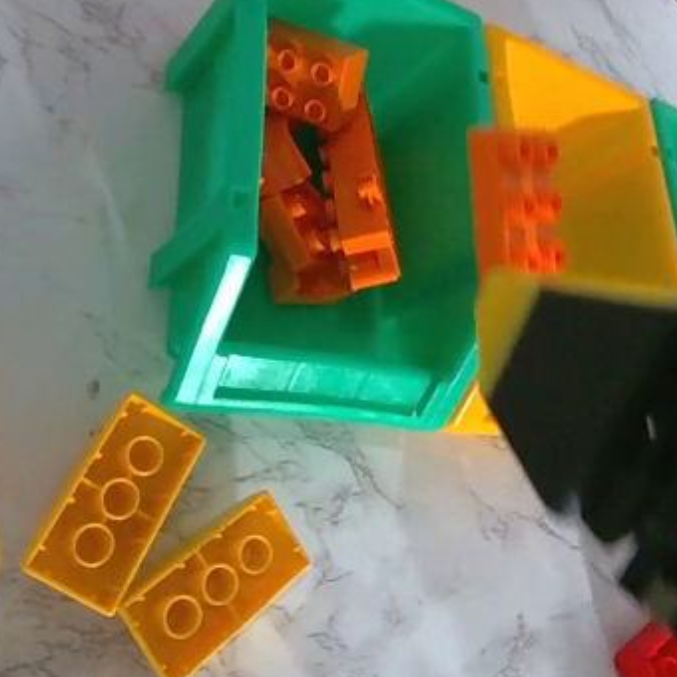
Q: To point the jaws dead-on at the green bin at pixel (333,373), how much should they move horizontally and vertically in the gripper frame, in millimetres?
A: Shift 16mm left and 102mm down.
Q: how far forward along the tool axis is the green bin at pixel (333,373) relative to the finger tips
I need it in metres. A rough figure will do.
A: Close to 0.16m.
